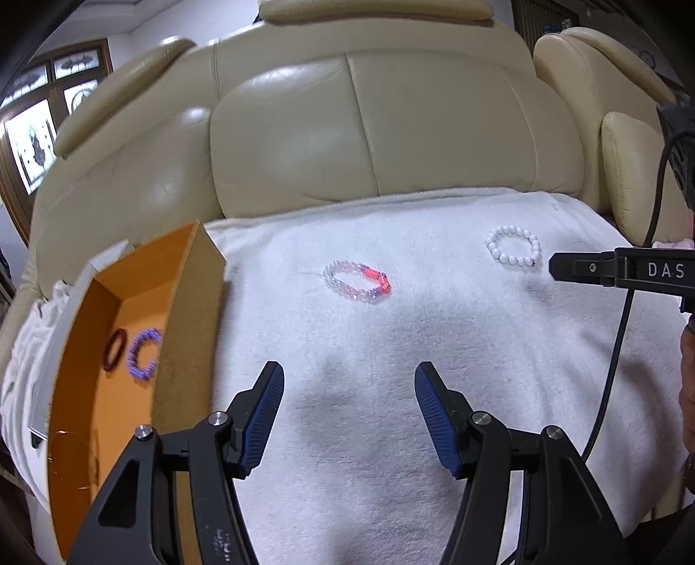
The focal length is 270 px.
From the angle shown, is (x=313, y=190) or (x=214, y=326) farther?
(x=313, y=190)

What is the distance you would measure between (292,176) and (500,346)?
1.028 feet

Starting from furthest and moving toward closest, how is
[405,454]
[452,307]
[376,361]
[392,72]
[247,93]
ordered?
[247,93], [392,72], [452,307], [376,361], [405,454]

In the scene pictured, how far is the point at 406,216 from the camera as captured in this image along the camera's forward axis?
0.30 metres

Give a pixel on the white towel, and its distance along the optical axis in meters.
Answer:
(391, 434), 0.141 meters

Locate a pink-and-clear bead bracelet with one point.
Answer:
(358, 280)

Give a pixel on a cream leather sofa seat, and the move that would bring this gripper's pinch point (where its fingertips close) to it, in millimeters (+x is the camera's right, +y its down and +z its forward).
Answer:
[369, 144], offset (29, -230, 169)

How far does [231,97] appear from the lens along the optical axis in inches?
12.85

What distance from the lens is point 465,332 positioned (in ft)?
0.59

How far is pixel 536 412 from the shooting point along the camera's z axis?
0.13m

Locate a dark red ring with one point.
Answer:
(113,350)

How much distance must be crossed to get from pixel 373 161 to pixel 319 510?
0.36 metres

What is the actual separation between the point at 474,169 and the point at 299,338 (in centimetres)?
32.3

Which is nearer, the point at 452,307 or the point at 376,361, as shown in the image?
the point at 376,361

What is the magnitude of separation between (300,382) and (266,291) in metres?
0.10

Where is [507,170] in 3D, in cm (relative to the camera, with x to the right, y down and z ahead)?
(23.8, -19.0, 31.2)

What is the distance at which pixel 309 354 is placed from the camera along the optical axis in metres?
0.19

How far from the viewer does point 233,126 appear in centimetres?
32.5

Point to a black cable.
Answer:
(616,356)

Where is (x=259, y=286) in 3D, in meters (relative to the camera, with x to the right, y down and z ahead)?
(-0.084, -0.011, 0.247)

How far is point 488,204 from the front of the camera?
11.90 inches

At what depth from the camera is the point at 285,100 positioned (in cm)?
30.0

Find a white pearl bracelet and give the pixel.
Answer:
[513,251]
